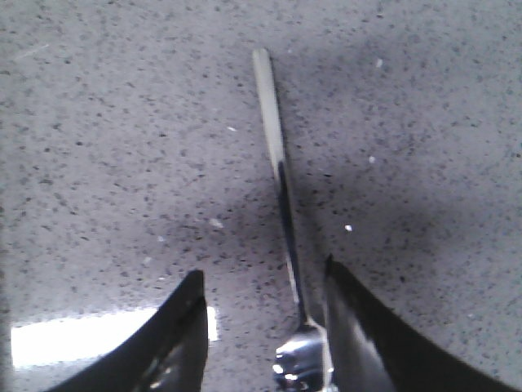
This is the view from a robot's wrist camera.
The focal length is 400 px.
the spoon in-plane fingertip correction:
1.8 cm to the right; 8.2 cm down
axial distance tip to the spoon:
5.8 cm
